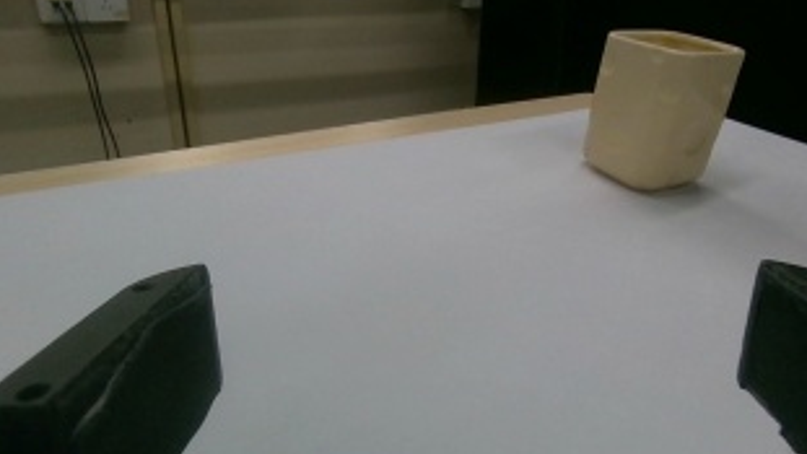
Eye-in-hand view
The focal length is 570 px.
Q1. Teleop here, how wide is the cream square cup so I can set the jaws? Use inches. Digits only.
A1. 3.8

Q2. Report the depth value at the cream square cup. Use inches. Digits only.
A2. 15.5

